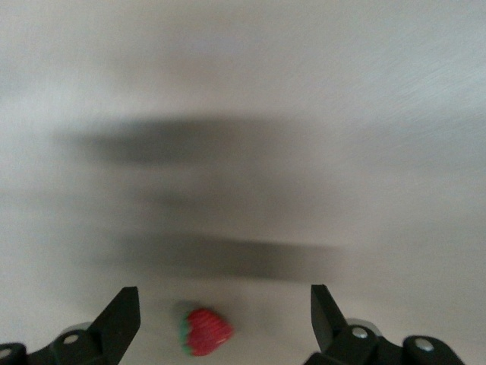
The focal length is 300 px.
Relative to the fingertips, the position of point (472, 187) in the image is higher.
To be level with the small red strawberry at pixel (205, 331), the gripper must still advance 1.8 inches.
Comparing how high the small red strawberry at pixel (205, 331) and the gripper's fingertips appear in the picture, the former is lower.
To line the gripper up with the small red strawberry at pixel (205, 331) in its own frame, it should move 0.7 inches left and 2.2 inches down.
